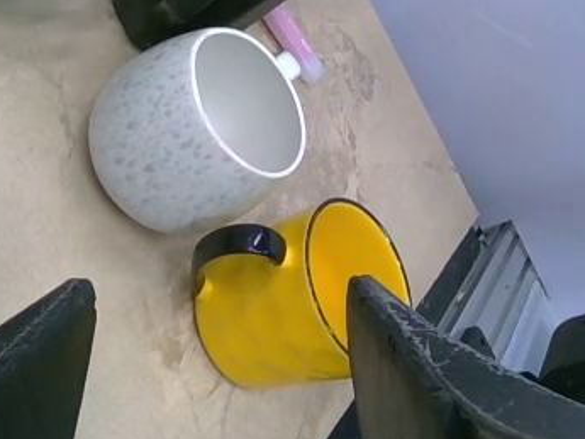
Prompt: gripper needs to line up with the white cup located at (197, 124). which way should it move sideways, left or right?
Response: left

Prompt: The black handle located at (245, 238) stays where it is. Does the white cup located at (197, 124) need to move up or down in the image to get there?
Response: down

